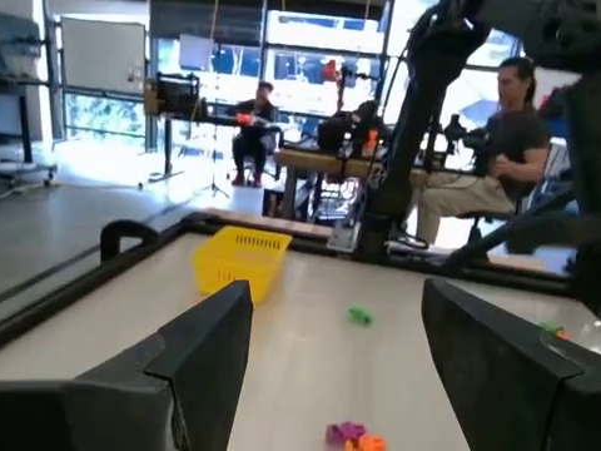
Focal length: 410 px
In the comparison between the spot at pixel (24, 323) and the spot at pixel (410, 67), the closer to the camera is the spot at pixel (24, 323).
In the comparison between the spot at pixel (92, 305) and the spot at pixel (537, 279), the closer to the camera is the spot at pixel (92, 305).
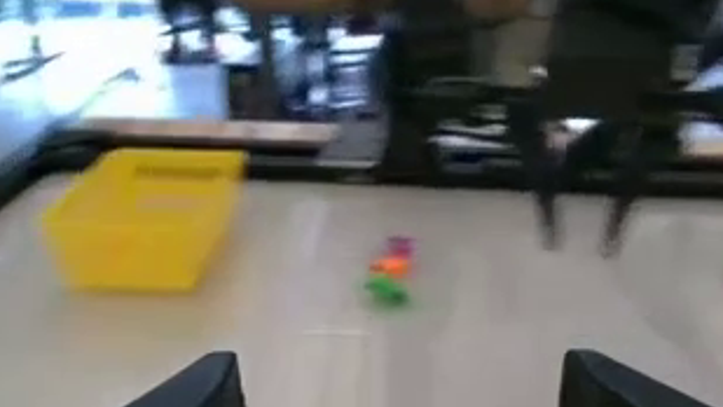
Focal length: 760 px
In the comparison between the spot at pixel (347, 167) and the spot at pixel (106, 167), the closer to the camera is the spot at pixel (106, 167).
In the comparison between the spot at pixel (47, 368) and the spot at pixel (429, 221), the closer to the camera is the spot at pixel (47, 368).
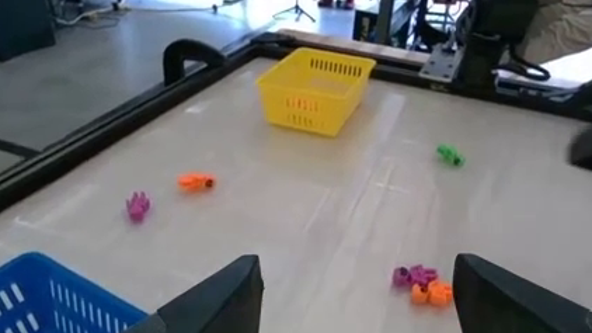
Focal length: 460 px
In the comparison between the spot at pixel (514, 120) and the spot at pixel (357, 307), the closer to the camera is the spot at pixel (357, 307).
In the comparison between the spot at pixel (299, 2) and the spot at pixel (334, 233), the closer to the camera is the spot at pixel (334, 233).
